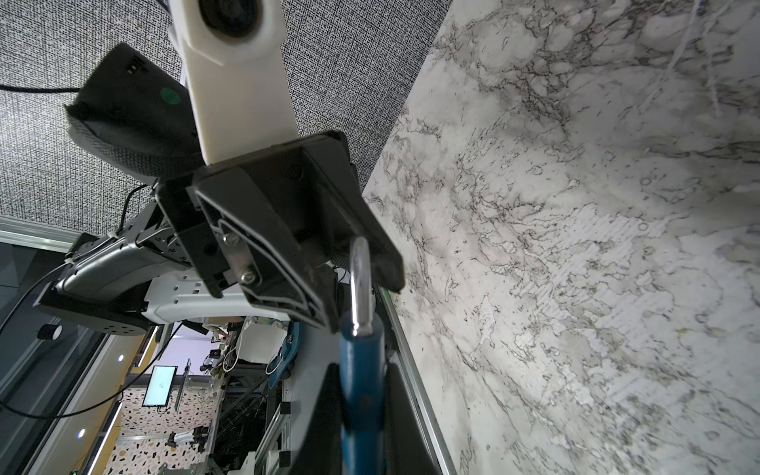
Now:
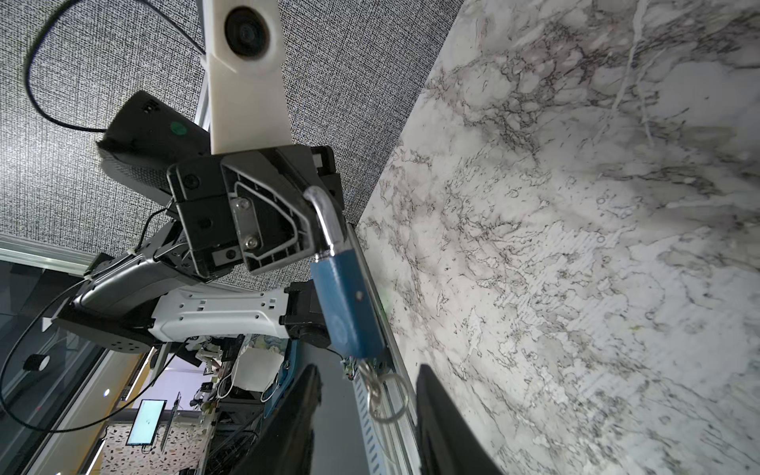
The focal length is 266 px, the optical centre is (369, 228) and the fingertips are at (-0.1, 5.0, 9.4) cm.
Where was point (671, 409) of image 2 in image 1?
[721, 425]
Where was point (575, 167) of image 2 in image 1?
[615, 140]
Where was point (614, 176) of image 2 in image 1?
[665, 152]
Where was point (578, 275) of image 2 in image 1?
[612, 267]
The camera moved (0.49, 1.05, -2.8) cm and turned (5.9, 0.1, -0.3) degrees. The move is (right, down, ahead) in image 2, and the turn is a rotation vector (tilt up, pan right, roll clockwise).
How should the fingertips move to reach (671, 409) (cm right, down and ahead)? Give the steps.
Match in image 1: (721, 425)
Lens distortion: small
With the camera's turn undone = (721, 425) rotated by (-5.9, -0.1, 0.3) degrees = (750, 473)
Shift in x = 750 - 671 = 79 px
Pixels from centre = 750 - 369 = 381 px
Depth = (focal length * move right - pixels from centre * move ahead) / shift = (266 * 0.49 - 381 * (-2.8)) / 79 = (130.34 - (-1066.8)) / 79 = 1197.14 / 79 = 15.2 cm
Right of the camera ~ 17.3 cm
Down from the camera ~ 9.8 cm
Offset = (right, down, depth) - fingertips = (17.3, 9.8, 15.2) - (-0.1, 5.0, 9.4) = (17.4, 4.8, 5.8) cm
Between the fingers? no
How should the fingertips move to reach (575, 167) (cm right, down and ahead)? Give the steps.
Match in image 1: (615, 140)
Lens distortion: small
With the camera's turn undone = (615, 140) rotated by (-5.9, -0.1, 0.3) degrees = (608, 171)
Shift in x = 608 - 575 = 33 px
Pixels from centre = 608 - 369 = 239 px
Depth = (focal length * move right - pixels from centre * move ahead) / shift = (266 * 0.49 - 239 * (-2.8)) / 33 = (130.34 - (-669.2)) / 33 = 799.54 / 33 = 24.2 cm
Right of the camera ~ 18.9 cm
Down from the camera ~ -5.2 cm
Offset = (right, down, depth) - fingertips = (18.9, -5.2, 24.2) - (-0.1, 5.0, 9.4) = (19.0, -10.2, 14.8) cm
Between the fingers? no
